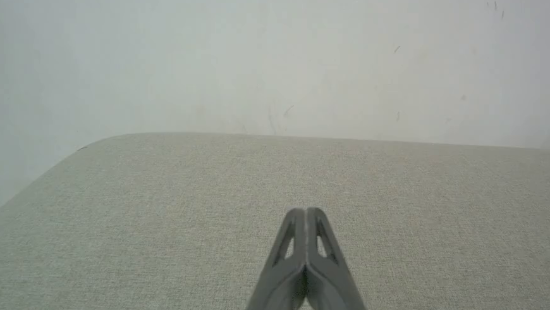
### What is the true 3D distance from pixel column 19, row 210 to pixel column 507, row 286?
[A] 46.4 cm [B] 28.2 cm
A

### If I'm looking through this camera, how far away is pixel column 19, row 210?
[A] 34.6 cm [B] 73.5 cm
A

### Please report the distance between the lens and pixel column 148, row 147.
[A] 46.0 cm [B] 67.7 cm
A

### Check which of pixel column 33, row 77 and pixel column 507, row 286 is farther from the camera.
[A] pixel column 507, row 286 [B] pixel column 33, row 77
B

### Next, the distance between pixel column 76, row 61 and pixel column 208, row 157.
[A] 39.1 cm [B] 77.9 cm
A

### Tell me how far into the scene pixel column 208, row 157 sits, measured from the camera.
[A] 13.9 cm [B] 24.1 cm [C] 42.0 cm [D] 73.0 cm
C

### pixel column 76, row 61 or pixel column 538, row 188 nearer to camera
[A] pixel column 538, row 188 [B] pixel column 76, row 61
A

### Quick check: how far is pixel column 148, row 147 from pixel column 538, row 188?
[A] 30.4 cm [B] 18.5 cm [C] 50.0 cm
C

